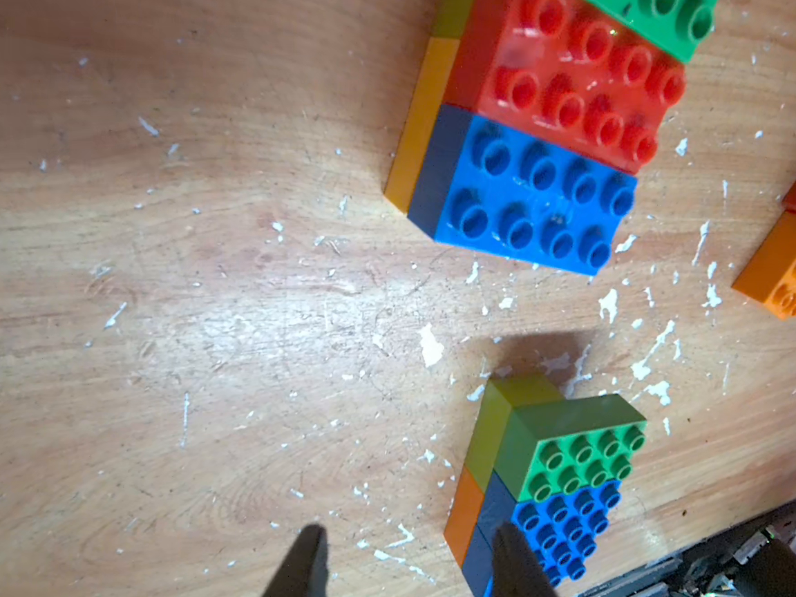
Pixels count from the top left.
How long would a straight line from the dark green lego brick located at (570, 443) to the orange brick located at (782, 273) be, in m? around 0.16 m
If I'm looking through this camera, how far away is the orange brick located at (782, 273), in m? around 0.25 m
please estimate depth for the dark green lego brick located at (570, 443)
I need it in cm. around 19 cm
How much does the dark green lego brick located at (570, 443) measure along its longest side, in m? around 0.07 m
